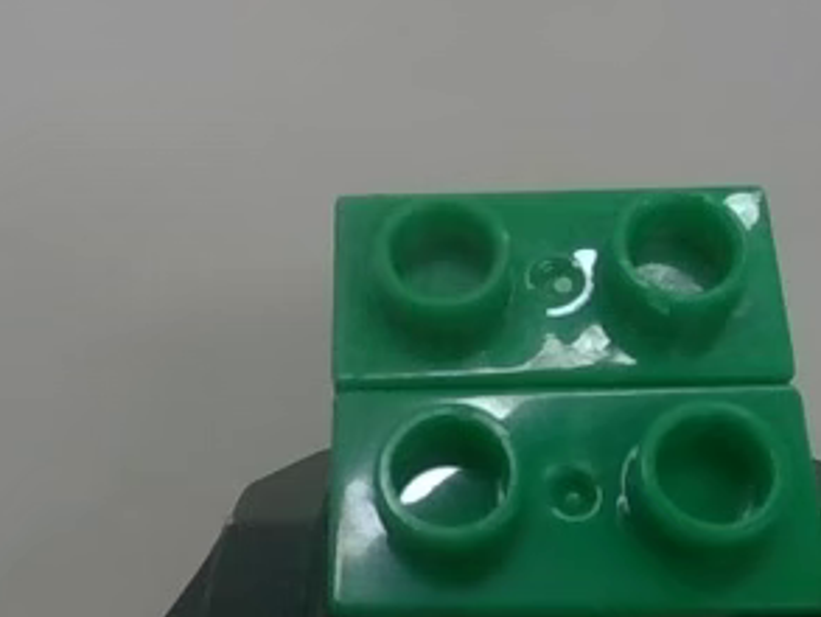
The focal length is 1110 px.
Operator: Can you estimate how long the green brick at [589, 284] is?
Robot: Around 3.3 centimetres.
